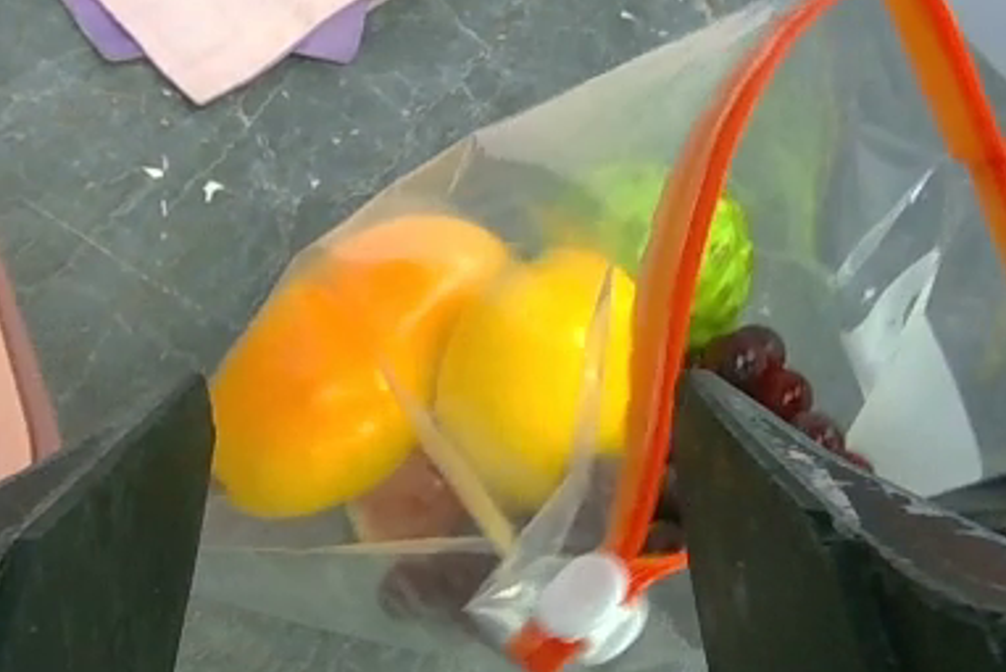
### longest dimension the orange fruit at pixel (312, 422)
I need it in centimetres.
10.7

